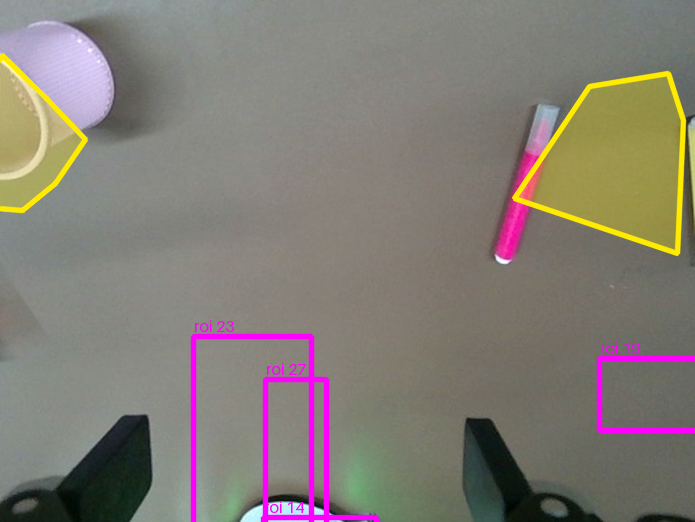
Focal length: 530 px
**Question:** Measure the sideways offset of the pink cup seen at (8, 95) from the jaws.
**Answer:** left: 10 inches

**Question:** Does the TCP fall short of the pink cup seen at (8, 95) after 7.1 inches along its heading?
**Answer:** yes

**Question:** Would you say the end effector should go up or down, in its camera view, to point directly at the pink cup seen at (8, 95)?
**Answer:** up

